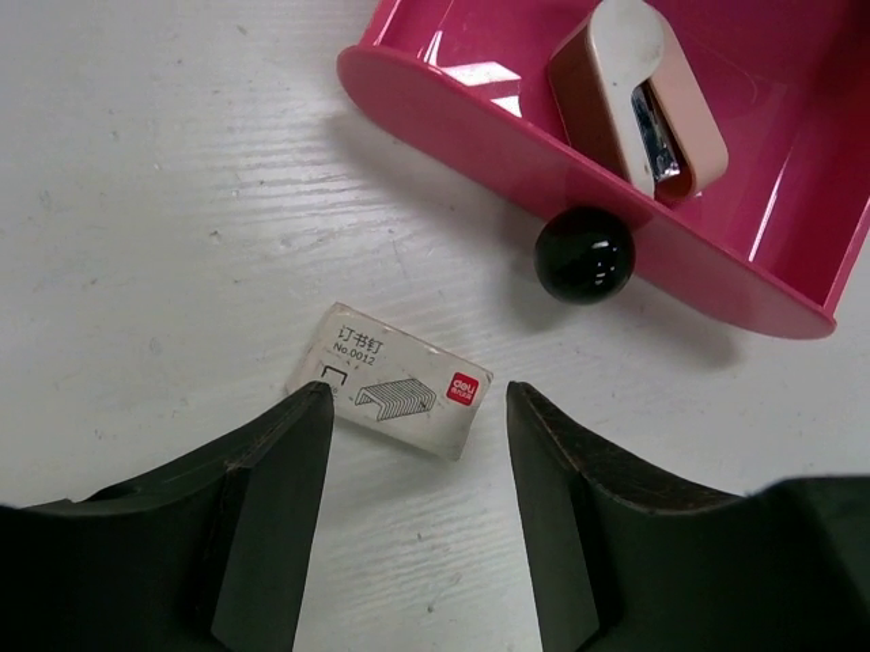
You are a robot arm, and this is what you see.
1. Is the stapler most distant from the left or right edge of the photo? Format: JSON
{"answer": "left"}
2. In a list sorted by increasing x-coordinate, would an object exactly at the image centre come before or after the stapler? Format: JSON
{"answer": "before"}
